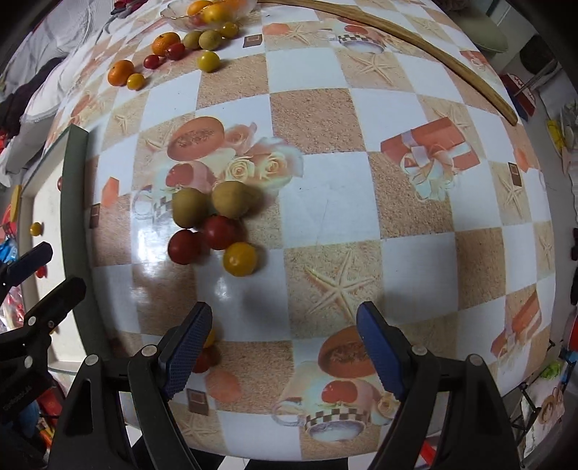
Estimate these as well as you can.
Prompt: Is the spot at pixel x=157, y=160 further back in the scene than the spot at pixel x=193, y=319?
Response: yes

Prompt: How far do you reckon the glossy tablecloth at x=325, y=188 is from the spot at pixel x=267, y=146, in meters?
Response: 0.053 meters

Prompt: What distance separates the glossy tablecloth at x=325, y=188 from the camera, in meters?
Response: 0.146 meters

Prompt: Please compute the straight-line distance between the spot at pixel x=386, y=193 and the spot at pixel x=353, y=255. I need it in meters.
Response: 0.050 meters

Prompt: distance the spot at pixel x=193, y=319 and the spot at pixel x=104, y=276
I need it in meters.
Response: 0.149 meters

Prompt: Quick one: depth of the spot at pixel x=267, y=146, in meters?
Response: 0.151 meters

